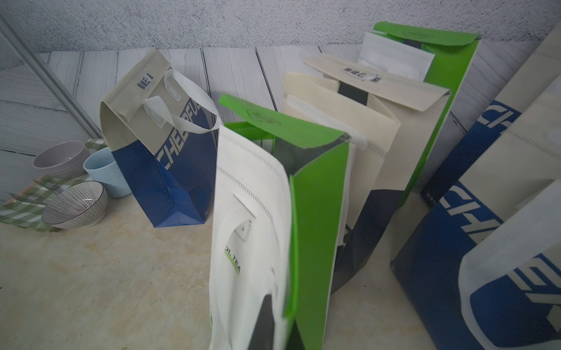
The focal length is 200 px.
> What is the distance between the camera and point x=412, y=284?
About 0.272 m.
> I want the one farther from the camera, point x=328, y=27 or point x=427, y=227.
Point x=328, y=27.
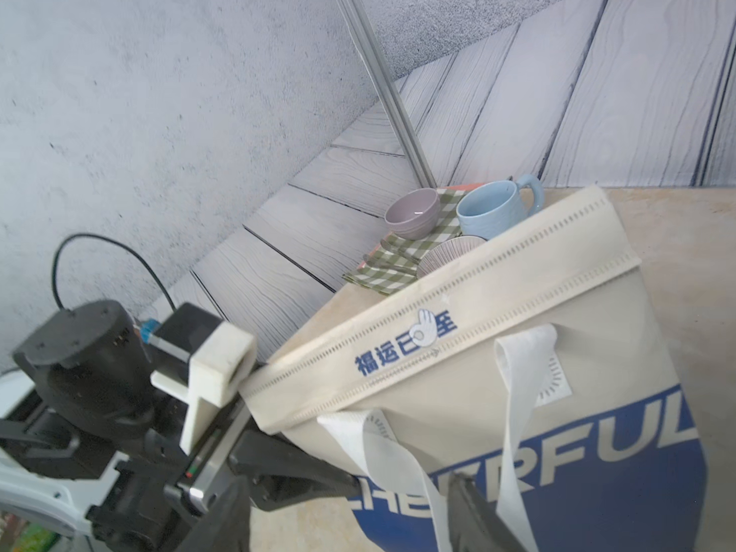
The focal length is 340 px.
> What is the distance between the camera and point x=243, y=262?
About 0.659 m.
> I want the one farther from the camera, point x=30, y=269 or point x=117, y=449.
Point x=30, y=269.
